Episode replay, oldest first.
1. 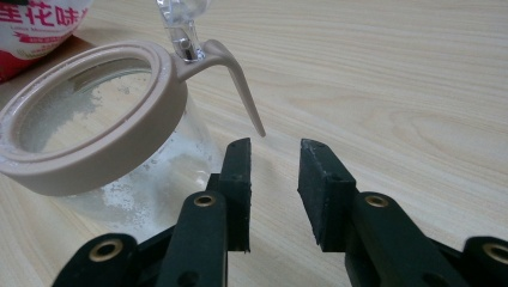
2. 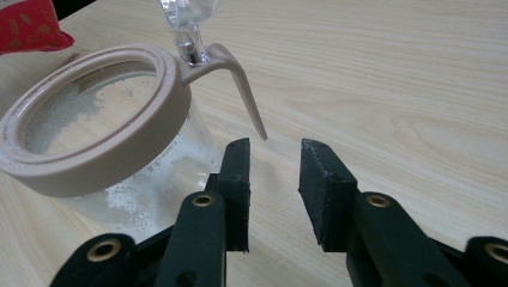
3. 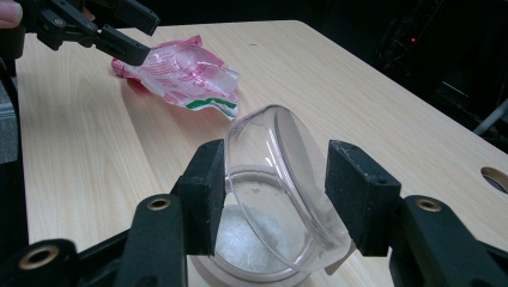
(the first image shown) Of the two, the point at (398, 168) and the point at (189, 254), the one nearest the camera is the point at (189, 254).
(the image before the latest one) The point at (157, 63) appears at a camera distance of 9.4 cm.
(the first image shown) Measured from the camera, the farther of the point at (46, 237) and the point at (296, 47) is the point at (296, 47).
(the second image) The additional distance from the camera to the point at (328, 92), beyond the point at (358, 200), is 14.2 cm.
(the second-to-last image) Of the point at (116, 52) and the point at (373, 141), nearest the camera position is the point at (116, 52).
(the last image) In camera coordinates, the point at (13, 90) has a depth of 31.4 cm.
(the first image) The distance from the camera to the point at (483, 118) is 16.6 cm.
